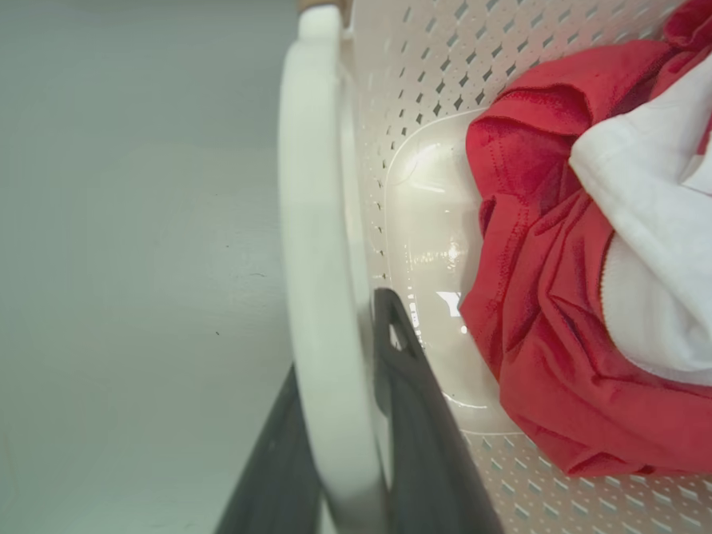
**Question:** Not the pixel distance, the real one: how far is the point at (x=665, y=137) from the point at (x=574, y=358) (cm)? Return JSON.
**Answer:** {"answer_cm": 8.3}

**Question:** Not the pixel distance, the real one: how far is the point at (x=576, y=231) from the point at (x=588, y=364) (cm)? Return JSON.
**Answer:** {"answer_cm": 4.9}

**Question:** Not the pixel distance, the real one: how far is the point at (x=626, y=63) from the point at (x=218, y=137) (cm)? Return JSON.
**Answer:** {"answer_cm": 19.3}

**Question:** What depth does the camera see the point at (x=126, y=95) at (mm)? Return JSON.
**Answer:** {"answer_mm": 209}

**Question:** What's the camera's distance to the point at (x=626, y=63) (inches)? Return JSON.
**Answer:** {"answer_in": 6.1}

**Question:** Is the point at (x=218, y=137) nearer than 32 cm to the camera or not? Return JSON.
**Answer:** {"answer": true}

